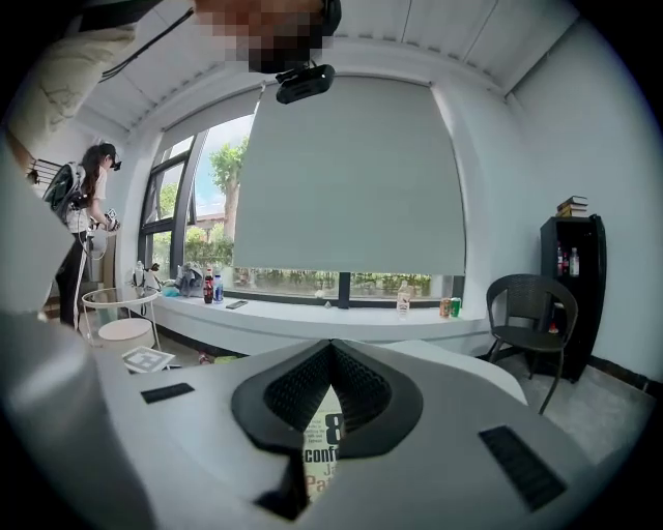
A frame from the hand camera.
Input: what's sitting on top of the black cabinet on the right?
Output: it's a small stack of books.
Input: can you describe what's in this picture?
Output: a wide fisheye view from a gripper in a white room, with a big window partly covered by a blind, drinks along the sill, and a person wearing a backpack off to the left.
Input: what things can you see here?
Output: gripper, window, blinds, bottles, cans, chair, black cabinet, books, round table, person with a backpack
Input: Determine the additional camera distance of the spot at [438, 152] over the spot at [444, 341].
Output: 18.8 cm
